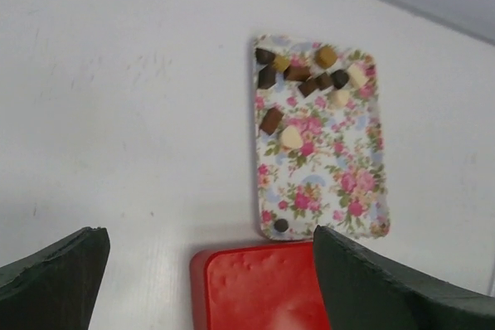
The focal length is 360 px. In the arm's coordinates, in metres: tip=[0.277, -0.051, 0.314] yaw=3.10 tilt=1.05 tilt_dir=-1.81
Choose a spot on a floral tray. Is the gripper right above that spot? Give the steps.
Floral tray: at (319, 145)
Spot straight below the gripper: (129, 239)
Gap right in the picture ≈ 0.269 m
Gap up in the picture ≈ 0.138 m
Picture right, in the arm's axes = (cos(yaw), sin(yaw)) = (cos(3.10), sin(3.10)) = (-0.999, 0.042)
Picture up, in the arm's axes = (-sin(yaw), cos(yaw)) = (-0.042, -0.999)
Move = gap right * picture right + gap up * picture up = 0.269 * (-0.999, 0.042) + 0.138 * (-0.042, -0.999) = (-0.275, -0.127) m
New position = tip + move = (0.277, -0.051) + (-0.275, -0.127) = (0.002, -0.178) m
Distance to move = sqrt((-0.275)^2 + (-0.127)^2) = 0.303 m
Lined up (within 0.02 m)? 0.303 >= 0.02, so no
